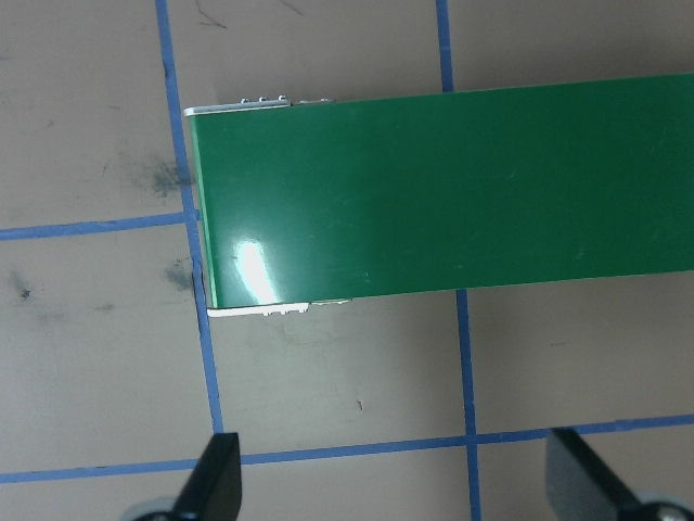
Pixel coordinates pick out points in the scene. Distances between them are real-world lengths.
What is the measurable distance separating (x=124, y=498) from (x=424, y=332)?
0.337 metres

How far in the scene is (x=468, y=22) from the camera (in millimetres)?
437

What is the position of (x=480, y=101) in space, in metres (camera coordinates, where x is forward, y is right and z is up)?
(0.381, 0.097, 0.118)

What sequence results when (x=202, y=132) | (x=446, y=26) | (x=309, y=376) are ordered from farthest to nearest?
(x=309, y=376) → (x=446, y=26) → (x=202, y=132)

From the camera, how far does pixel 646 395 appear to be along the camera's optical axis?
0.476m

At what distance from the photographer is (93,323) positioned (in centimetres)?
47.1

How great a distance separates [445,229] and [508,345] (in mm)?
151

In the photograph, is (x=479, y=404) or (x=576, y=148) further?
(x=479, y=404)

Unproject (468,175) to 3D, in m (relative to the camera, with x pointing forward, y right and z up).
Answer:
(0.387, 0.089, 0.063)

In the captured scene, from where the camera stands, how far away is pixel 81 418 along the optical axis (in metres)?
0.482

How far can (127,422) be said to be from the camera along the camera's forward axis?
48.2 centimetres

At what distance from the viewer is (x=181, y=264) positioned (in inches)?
18.25

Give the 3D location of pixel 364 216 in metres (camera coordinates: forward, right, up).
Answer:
(0.390, 0.009, 0.032)

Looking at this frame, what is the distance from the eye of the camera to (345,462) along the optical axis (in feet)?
1.594

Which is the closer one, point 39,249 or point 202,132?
point 202,132

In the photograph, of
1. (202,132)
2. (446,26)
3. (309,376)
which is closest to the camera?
(202,132)

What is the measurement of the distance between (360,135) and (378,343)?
0.196 metres

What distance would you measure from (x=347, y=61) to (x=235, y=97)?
0.104m

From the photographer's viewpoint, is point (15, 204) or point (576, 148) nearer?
point (576, 148)

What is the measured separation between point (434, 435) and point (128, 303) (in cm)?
31.5

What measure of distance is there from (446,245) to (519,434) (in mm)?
219

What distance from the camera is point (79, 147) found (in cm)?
45.1

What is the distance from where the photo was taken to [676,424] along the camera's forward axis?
0.479 m
